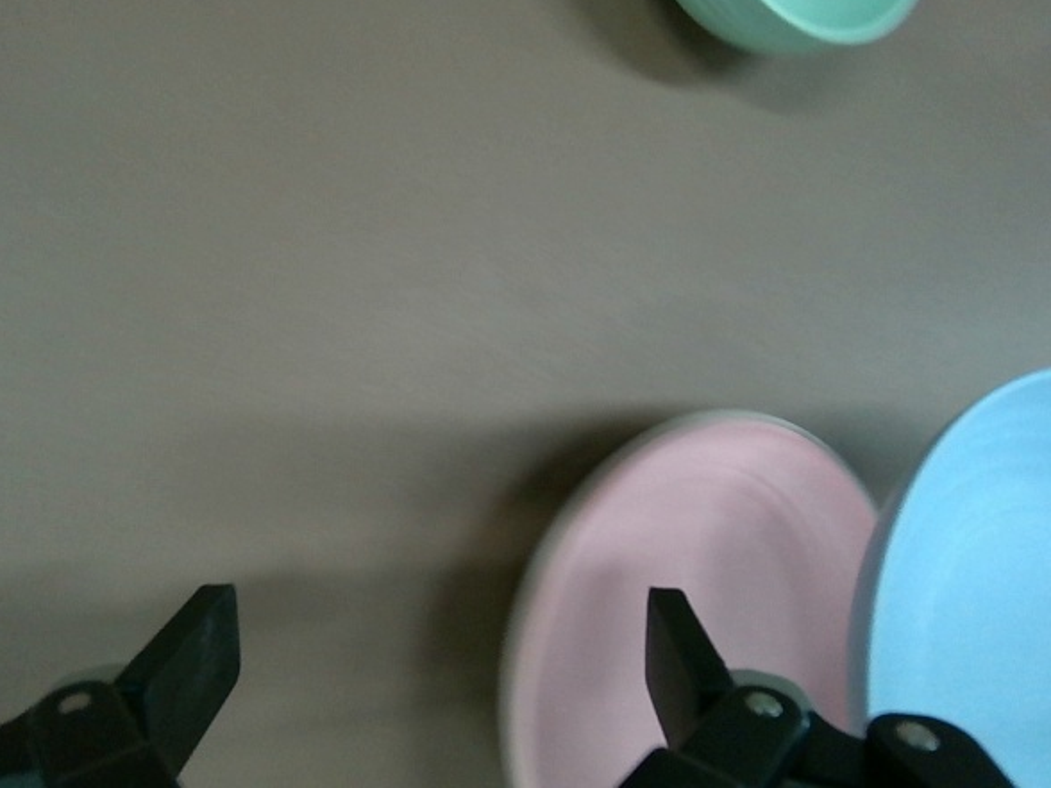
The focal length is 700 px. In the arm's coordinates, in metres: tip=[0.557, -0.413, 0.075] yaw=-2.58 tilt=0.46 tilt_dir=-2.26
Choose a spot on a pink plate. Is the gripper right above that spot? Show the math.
Pink plate: at (731, 510)
Where the gripper would land: (355, 561)
Offset right in the picture ≈ 0.148 m
Offset up in the picture ≈ 0.008 m
Picture right, in the arm's axes = (cos(yaw), sin(yaw)) = (cos(-2.58), sin(-2.58)) = (-0.846, -0.533)
Picture up, in the arm's axes = (-sin(yaw), cos(yaw)) = (0.533, -0.846)
Move = offset right * picture right + offset up * picture up = 0.148 * (-0.846, -0.533) + 0.008 * (0.533, -0.846) = (-0.121, -0.086) m
Target = tip + move = (0.557, -0.413) + (-0.121, -0.086) = (0.436, -0.499) m
Length of the move = sqrt((-0.121)^2 + (-0.086)^2) = 0.148 m
Lined up (within 0.02 m)? 0.148 >= 0.02, so no
